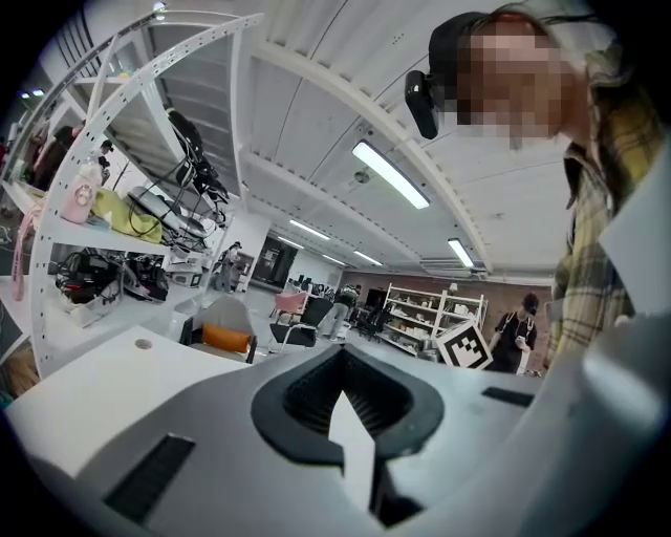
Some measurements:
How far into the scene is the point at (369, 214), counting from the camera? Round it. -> 127 in
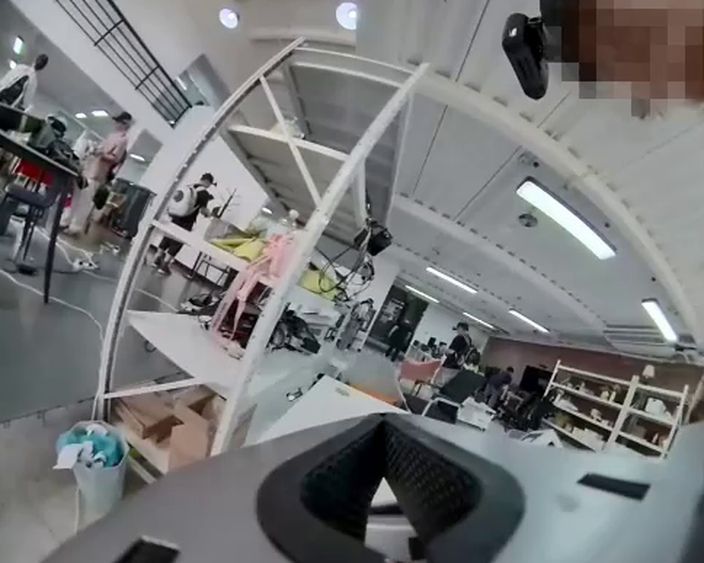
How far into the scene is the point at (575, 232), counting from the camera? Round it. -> 54 in
